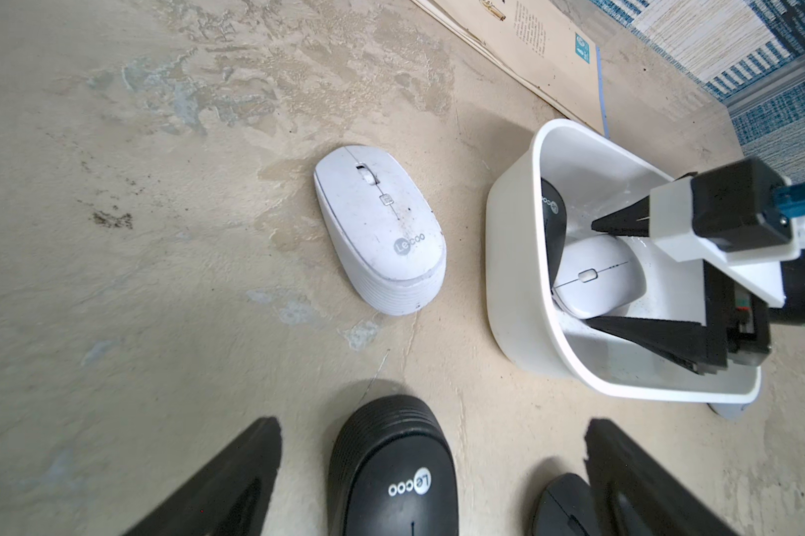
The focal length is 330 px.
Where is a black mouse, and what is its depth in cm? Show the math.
Pixel: (391, 474)
Edges: (328, 473), (454, 473)
Size in pixels = 454 - 328 = 126 px
Physical size ≈ 5.7 cm
Depth = focal length × physical size / size in pixels = 330 × 5.7 / 126 = 14.9 cm
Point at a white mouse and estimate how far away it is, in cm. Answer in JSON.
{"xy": [599, 281], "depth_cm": 25.3}
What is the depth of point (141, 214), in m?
0.148
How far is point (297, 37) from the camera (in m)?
0.216
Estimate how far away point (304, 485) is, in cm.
14.9
